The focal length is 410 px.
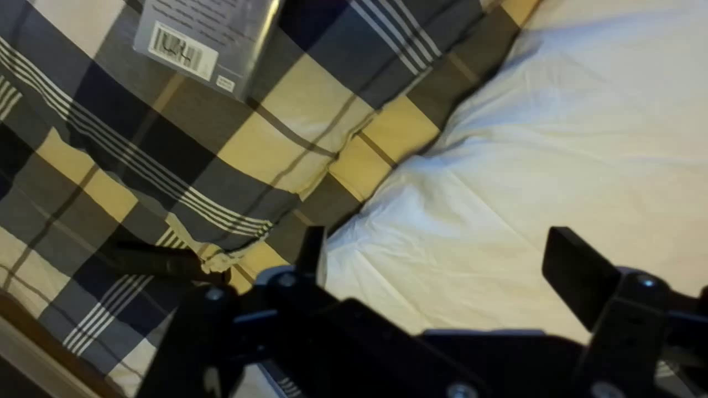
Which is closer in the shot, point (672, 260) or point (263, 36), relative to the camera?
point (263, 36)

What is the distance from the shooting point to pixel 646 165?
1.570ft

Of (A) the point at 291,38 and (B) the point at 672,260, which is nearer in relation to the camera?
(A) the point at 291,38

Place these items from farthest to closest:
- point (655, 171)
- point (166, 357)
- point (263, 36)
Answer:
point (655, 171) > point (263, 36) > point (166, 357)

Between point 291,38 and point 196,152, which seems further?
point 196,152

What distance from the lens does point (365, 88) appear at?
1.452 feet

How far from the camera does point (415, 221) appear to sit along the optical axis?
1.769ft

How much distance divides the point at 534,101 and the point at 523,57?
52 millimetres

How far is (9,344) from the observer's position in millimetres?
1681

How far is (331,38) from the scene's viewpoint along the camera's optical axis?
39.2 cm

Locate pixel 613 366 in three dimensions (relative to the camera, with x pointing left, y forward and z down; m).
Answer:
(-0.047, 0.075, 0.030)

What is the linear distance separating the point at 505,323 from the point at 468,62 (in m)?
0.356

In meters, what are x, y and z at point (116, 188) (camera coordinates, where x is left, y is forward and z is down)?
(0.373, 0.630, -0.019)

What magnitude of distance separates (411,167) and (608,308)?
442mm

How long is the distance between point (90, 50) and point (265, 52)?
185 mm

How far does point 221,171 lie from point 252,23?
0.177 meters

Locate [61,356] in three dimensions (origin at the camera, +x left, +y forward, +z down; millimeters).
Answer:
(1266, 1737, 667)

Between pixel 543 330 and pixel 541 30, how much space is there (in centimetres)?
38.7

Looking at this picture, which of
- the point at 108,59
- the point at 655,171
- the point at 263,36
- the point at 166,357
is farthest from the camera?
the point at 655,171

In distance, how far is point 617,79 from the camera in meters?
0.456

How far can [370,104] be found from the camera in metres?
0.464

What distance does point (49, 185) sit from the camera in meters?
0.637

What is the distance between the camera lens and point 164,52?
0.372 meters
